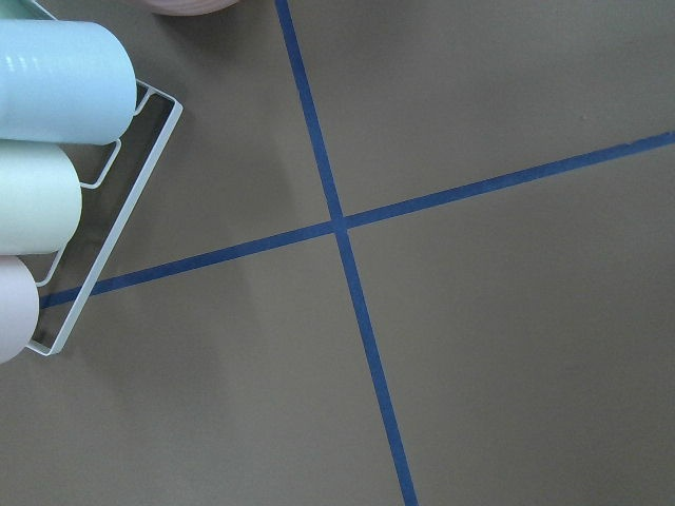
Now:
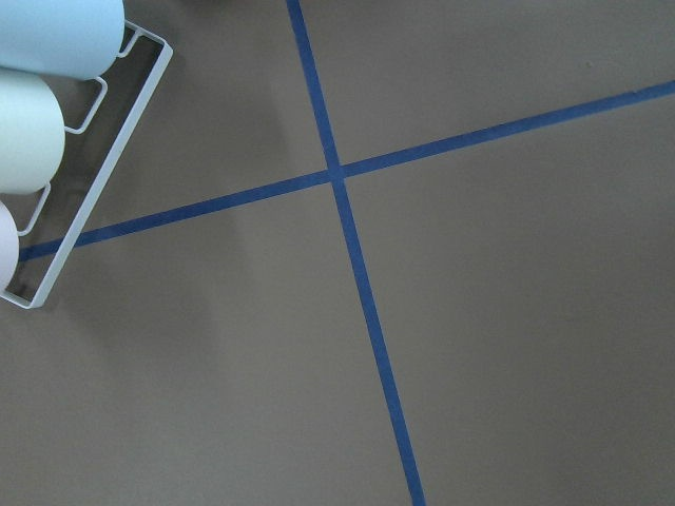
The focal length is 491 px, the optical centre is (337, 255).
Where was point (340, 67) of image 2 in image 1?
[342, 123]
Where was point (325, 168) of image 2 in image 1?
[328, 219]
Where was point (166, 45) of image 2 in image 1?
[176, 103]
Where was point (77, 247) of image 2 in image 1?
[93, 295]
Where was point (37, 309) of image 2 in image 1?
[56, 355]
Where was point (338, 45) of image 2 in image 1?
[340, 102]
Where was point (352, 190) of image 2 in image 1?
[355, 240]
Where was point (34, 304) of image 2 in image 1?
[53, 350]
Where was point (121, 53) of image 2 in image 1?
[135, 111]
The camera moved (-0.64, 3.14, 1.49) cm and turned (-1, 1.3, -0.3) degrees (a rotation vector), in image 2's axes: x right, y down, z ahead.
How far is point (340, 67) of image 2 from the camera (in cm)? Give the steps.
In image 1: (342, 123)
Lens distortion: small
With the camera's turn undone = (342, 123) rotated by (1, -1.3, 0.3) degrees = (332, 114)
Shift in y = 114 - 67 = 47 px
Pixels from centre = 114 - 255 = -141 px
Depth = (focal length * move down - pixels from centre * move ahead) / shift = (491 * 3.14 - (-141) * 1.49) / 47 = (1541.74 - (-210.09)) / 47 = 1751.83 / 47 = 37.3 cm
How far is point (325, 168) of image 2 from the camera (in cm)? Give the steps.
In image 1: (328, 219)
Lens distortion: small
With the camera's turn undone = (328, 219) rotated by (1, -1.3, 0.3) degrees = (317, 210)
Shift in y = 210 - 168 = 42 px
Pixels from centre = 210 - 255 = -45 px
Depth = (focal length * move down - pixels from centre * move ahead) / shift = (491 * 3.14 - (-45) * 1.49) / 42 = (1541.74 - (-67.05)) / 42 = 1608.79 / 42 = 38.3 cm
